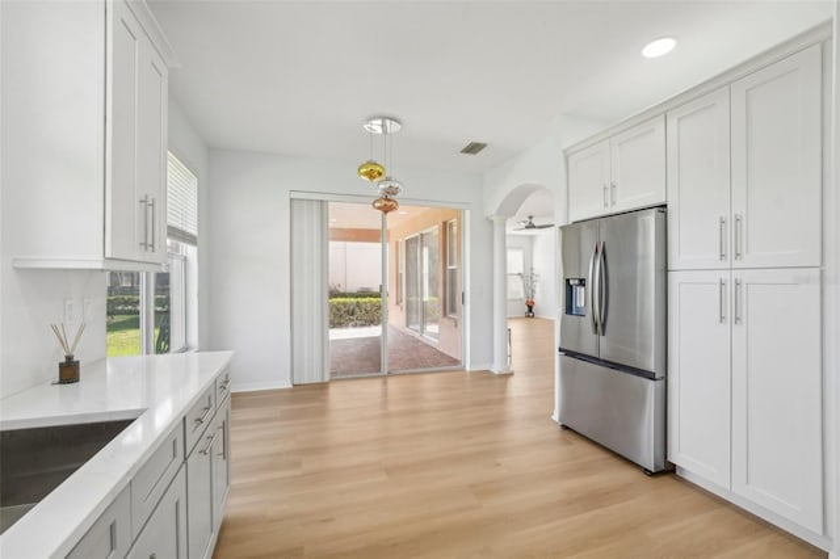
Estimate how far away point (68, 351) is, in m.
1.591
